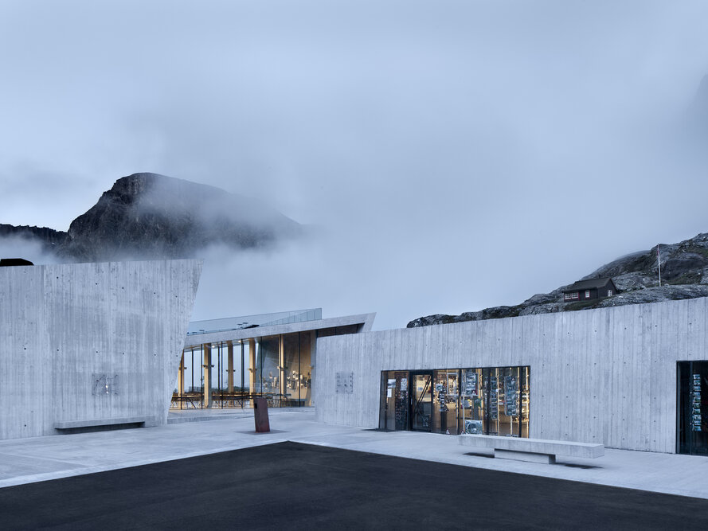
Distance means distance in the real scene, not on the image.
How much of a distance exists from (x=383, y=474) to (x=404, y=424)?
764cm

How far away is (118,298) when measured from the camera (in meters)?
18.9

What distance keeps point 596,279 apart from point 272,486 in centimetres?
6041

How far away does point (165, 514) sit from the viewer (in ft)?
25.2

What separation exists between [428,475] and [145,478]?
4.58 metres

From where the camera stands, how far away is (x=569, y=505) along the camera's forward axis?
25.8 ft

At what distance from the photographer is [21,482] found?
9964 mm

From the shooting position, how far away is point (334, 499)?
27.6ft

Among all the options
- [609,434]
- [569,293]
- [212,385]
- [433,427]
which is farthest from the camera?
[569,293]

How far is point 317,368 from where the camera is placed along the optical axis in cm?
2156

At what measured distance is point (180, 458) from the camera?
41.5ft

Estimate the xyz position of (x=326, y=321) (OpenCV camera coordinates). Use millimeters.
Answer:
(-1383, 2779, 31452)

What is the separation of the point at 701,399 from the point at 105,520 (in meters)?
10.6

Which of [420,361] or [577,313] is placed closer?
[577,313]

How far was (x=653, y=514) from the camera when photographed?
733 centimetres

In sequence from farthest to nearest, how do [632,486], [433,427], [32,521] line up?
[433,427], [632,486], [32,521]

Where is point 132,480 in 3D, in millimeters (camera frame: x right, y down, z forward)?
(-3528, 3430, 10136)

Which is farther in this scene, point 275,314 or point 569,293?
point 569,293

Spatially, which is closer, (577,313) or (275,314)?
(577,313)

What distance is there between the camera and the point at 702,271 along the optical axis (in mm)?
75801

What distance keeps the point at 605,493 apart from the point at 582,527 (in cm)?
215

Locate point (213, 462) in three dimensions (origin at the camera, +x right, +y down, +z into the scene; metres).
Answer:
(-2.66, 3.73, 11.99)

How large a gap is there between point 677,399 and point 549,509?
6.17 metres
